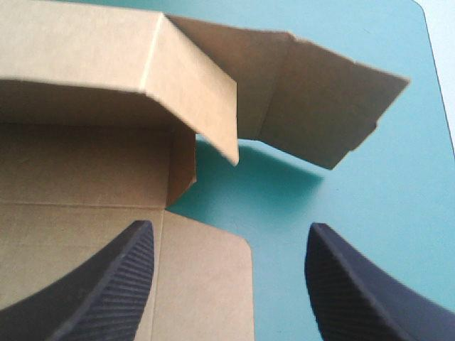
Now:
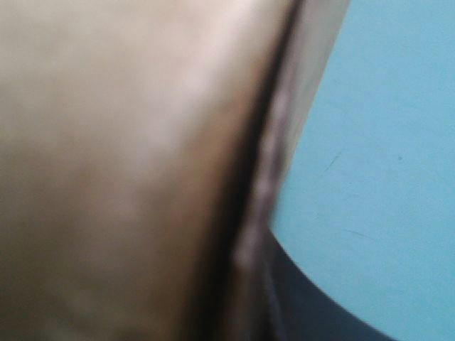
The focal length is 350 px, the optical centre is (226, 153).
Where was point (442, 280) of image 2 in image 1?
[231, 202]
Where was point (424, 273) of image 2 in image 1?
[223, 201]
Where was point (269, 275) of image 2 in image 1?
on the gripper
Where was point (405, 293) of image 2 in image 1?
[217, 212]
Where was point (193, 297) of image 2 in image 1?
on the gripper
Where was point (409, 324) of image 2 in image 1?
[220, 224]
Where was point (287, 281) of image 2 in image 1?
on the gripper
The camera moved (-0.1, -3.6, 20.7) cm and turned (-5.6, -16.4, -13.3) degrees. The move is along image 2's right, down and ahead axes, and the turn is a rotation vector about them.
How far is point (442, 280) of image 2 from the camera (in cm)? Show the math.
Same point in image 1: (231, 202)
Lens distortion: small
With the camera's turn undone = (231, 202) rotated by (5.6, 16.4, 13.3) degrees = (325, 181)
Disparity in x = 325 - 442 = -117 px
Pixels from centre = 325 - 226 = 99 px
Depth = (focal length * move right - pixels from centre * move ahead) / disparity = (350 * (-0.1) - 99 * 20.7) / (-117) = (-35 - 2049.3) / (-117) = -2084.3 / (-117) = 17.8 cm
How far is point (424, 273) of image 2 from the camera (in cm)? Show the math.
Same point in image 1: (223, 201)
Lens distortion: small
With the camera's turn undone = (223, 201) rotated by (5.6, 16.4, 13.3) degrees = (317, 177)
Disparity in x = 317 - 424 = -107 px
Pixels from centre = 317 - 226 = 91 px
Depth = (focal length * move right - pixels from centre * move ahead) / disparity = (350 * (-0.1) - 91 * 20.7) / (-107) = (-35 - 1883.7) / (-107) = -1918.7 / (-107) = 17.9 cm
